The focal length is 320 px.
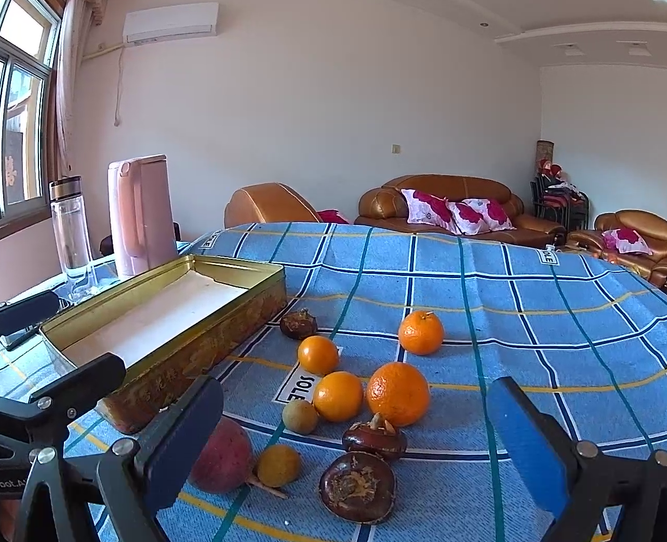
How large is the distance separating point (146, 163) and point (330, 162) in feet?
7.89

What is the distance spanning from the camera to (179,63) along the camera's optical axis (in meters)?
1.96

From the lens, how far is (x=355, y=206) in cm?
293.7

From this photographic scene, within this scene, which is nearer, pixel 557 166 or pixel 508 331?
pixel 508 331

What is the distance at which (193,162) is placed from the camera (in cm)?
229.7

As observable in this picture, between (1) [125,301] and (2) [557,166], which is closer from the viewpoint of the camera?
(1) [125,301]

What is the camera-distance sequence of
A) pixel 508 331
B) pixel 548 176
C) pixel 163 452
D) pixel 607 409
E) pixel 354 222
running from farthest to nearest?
pixel 548 176, pixel 354 222, pixel 508 331, pixel 607 409, pixel 163 452

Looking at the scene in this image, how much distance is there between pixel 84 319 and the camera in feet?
1.02

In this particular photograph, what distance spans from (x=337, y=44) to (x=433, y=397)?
9.980 feet

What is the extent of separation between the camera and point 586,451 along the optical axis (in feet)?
0.17

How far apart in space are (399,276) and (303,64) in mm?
2627

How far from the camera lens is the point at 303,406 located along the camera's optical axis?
212 millimetres

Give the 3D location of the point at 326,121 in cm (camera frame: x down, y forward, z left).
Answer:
(-131.5, 259.8, 7.7)

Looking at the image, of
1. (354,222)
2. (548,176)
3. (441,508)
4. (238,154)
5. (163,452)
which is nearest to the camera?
(163,452)

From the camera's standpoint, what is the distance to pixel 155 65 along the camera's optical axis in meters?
1.88

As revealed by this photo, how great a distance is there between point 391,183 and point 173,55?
230.8 centimetres

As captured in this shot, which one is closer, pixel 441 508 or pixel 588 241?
pixel 441 508

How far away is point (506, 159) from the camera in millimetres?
3467

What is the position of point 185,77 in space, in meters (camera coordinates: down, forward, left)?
(-1.567, 2.025, 1.211)

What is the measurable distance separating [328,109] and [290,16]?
0.99 m

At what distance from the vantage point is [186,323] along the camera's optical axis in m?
0.36

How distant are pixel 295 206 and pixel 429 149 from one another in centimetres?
215.5

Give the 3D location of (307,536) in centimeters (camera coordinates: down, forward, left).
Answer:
(14.5, 13.0, 1.7)
